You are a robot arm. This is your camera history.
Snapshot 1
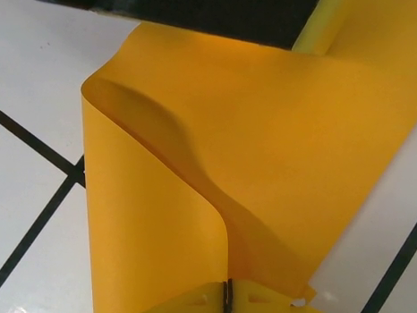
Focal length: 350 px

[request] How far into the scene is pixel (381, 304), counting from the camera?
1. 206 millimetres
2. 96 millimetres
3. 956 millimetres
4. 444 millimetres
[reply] 2. 96 millimetres
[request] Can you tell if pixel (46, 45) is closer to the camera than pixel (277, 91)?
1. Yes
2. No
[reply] 2. No
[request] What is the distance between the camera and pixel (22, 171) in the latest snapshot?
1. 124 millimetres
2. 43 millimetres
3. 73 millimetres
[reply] 1. 124 millimetres
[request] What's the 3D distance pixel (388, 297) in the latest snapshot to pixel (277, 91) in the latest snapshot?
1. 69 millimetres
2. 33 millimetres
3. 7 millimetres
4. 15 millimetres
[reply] 1. 69 millimetres
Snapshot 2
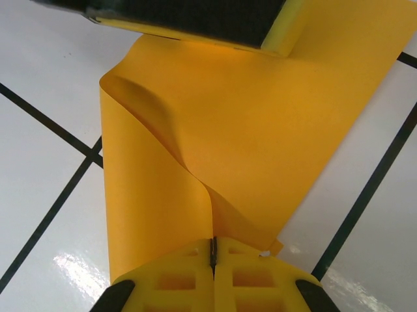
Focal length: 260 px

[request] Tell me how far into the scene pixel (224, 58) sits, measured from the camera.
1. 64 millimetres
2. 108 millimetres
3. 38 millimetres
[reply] 2. 108 millimetres
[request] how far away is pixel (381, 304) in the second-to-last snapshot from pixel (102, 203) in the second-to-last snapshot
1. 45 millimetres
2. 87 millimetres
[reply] 2. 87 millimetres
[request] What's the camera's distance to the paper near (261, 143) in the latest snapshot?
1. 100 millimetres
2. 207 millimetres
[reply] 1. 100 millimetres
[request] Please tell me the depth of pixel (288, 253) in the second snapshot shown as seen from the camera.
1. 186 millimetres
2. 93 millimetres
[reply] 2. 93 millimetres
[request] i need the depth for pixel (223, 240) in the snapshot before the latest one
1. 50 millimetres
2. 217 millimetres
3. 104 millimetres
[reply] 3. 104 millimetres
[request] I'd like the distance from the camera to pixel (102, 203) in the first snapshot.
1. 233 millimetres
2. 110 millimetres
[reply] 2. 110 millimetres
